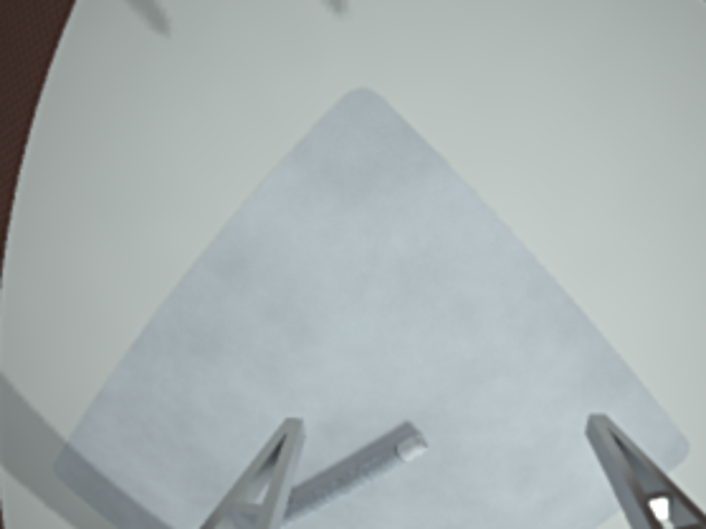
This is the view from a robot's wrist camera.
Can you tell me the distance from the gripper's fingers to the pen?
Answer:
The gap is 15.4 cm.
how far should the hand go to the side and up or down to be in front of the point at <309, 51>
Answer:
Shift 5.1 cm to the left and 9.7 cm up.
Tell me whether the point at <578, 36> sits left of the fingers. Write 1 for yes and 0 for no.
Answer:
0
What is the current distance between the fingertips and the point at <218, 482>?
Answer:
About 20.8 cm straight-line.
gripper pushed 26 cm where it points... still short of the point at <309, 51>? Write 1 for yes and 0 for no.
Answer:
0
